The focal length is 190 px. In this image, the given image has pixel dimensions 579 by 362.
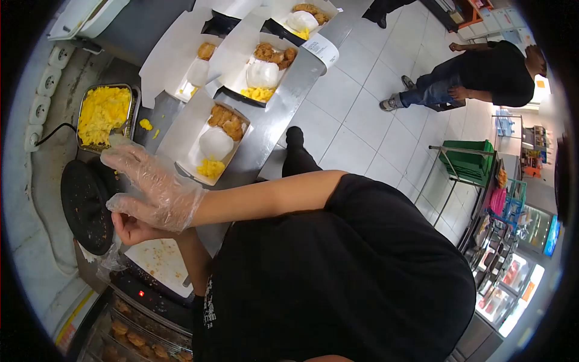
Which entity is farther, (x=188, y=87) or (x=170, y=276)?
(x=170, y=276)

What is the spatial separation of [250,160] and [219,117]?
0.139m

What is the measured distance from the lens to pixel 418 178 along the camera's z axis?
62.80 inches

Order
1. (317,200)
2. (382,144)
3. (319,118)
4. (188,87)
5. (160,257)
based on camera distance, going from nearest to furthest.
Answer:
(317,200), (188,87), (160,257), (319,118), (382,144)

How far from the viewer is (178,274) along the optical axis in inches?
19.69

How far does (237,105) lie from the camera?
0.450 metres

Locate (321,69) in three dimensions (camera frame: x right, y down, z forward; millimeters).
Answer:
(96, -316, 454)

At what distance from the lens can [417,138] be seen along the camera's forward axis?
150.9 cm

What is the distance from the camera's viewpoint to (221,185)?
1.598 feet

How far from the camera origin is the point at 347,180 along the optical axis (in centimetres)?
26.8

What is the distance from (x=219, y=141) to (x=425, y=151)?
1.974 m

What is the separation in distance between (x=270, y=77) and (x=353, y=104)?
1.129 metres

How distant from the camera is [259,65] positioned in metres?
0.386

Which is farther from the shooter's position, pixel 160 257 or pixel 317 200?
pixel 160 257

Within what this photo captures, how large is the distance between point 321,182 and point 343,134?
1213mm

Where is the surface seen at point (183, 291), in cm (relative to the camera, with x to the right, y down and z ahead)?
(-38.0, 40.4, 50.9)

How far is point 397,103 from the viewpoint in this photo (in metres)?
1.284

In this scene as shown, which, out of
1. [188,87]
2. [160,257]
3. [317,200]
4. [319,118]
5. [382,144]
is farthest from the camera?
[382,144]

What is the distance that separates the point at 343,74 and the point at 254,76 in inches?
45.86

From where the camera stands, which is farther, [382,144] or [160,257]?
[382,144]

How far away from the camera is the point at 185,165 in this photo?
0.431 m

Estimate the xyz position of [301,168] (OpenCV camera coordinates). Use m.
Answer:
(0.057, -0.047, 0.755)

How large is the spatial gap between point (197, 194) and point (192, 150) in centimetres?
27.8
